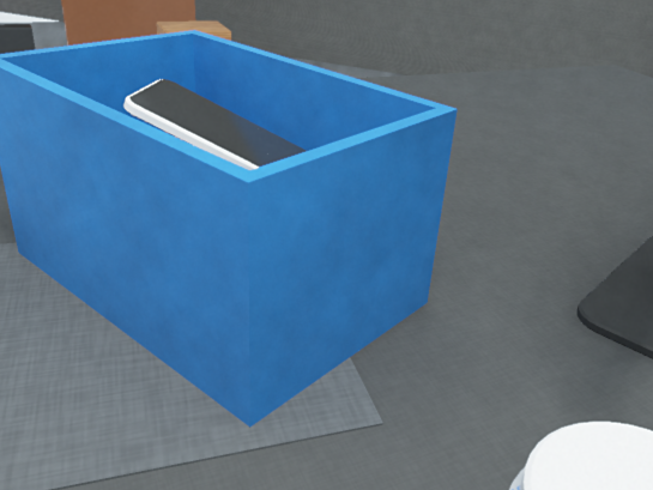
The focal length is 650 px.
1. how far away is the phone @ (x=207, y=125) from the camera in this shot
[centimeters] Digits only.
47.7
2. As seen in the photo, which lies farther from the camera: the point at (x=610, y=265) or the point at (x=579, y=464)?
point at (x=610, y=265)
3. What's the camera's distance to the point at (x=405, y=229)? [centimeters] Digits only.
47.1
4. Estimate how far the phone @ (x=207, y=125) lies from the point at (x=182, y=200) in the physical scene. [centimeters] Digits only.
11.7
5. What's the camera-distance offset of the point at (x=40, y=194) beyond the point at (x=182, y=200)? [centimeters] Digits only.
13.3
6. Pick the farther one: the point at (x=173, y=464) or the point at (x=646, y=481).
point at (x=173, y=464)
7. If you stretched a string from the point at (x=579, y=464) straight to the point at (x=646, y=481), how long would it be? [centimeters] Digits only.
2.3
